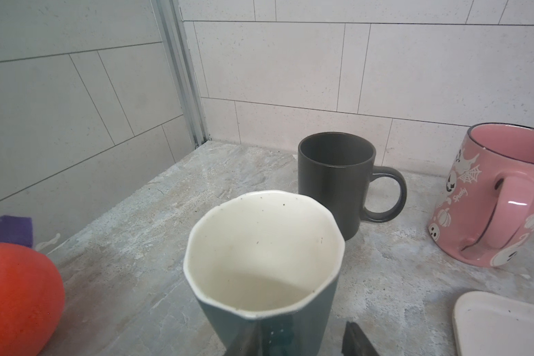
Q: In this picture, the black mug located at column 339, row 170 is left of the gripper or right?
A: right
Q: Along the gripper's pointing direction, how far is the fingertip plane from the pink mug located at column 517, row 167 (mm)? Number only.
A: 107
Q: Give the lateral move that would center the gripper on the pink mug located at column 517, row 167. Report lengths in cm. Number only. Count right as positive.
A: 16.8
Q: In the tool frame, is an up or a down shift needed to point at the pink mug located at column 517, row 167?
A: up
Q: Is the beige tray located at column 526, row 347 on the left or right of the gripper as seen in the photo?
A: right
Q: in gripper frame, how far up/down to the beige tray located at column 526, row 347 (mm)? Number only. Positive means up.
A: -89
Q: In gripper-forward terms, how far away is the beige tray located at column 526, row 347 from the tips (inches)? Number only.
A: 1.9
